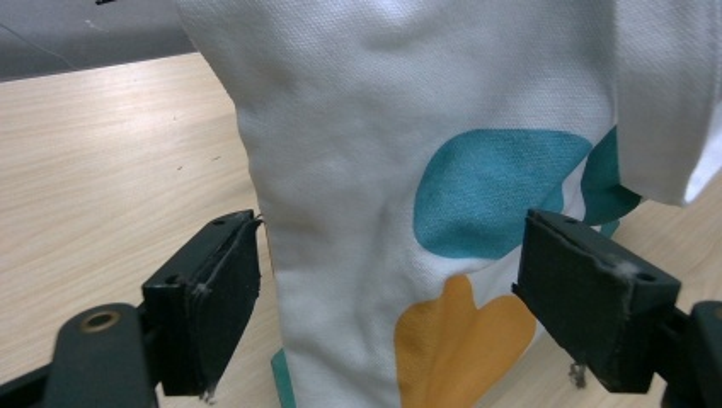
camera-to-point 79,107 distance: 37.0 cm.
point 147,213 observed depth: 29.8 cm.
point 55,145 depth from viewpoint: 33.1 cm.
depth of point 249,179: 34.0 cm.
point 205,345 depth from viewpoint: 6.9 cm.
